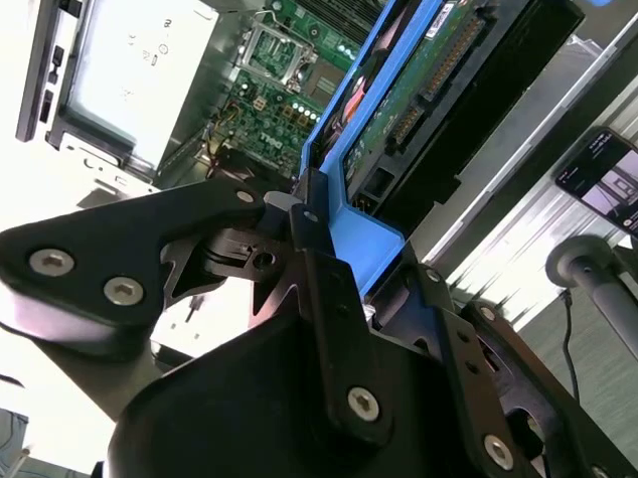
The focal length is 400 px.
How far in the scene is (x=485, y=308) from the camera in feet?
0.40

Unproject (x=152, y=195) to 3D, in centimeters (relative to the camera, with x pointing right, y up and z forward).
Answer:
(-3.8, 1.0, 9.1)

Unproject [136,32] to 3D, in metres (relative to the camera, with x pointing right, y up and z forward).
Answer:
(-0.126, 0.143, 0.272)

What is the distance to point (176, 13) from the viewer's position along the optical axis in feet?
0.87

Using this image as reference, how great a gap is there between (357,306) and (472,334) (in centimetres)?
3.4

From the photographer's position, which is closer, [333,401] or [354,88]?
[333,401]

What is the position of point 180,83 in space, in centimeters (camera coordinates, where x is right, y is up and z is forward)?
(-10.1, 11.4, 28.9)

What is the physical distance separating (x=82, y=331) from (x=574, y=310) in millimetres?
1936

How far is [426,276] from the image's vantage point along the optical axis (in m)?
0.12

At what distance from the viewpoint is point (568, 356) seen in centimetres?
44.4

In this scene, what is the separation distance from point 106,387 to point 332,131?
173mm

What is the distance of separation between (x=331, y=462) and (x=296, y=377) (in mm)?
15

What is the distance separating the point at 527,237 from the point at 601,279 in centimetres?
9.7

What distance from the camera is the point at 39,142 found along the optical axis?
0.31 metres

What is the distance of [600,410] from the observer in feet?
6.32

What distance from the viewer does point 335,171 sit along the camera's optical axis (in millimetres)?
151

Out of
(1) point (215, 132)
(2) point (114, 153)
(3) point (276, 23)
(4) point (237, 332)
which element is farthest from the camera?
(4) point (237, 332)

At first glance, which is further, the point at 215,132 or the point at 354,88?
the point at 215,132

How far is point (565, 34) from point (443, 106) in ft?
0.11

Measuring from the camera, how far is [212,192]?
0.10m

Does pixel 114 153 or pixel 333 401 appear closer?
pixel 333 401

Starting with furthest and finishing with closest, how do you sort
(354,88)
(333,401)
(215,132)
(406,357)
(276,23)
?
(215,132), (276,23), (354,88), (406,357), (333,401)

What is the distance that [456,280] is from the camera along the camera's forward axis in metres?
0.56
